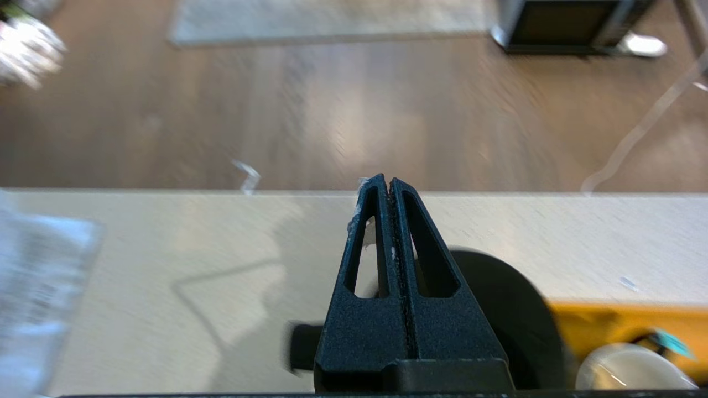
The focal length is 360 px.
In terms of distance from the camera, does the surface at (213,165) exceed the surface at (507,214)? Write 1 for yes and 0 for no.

1

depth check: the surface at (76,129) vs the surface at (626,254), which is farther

the surface at (76,129)

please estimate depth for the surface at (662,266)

15.8 inches

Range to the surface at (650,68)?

55.4 inches

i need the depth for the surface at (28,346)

16.0 inches

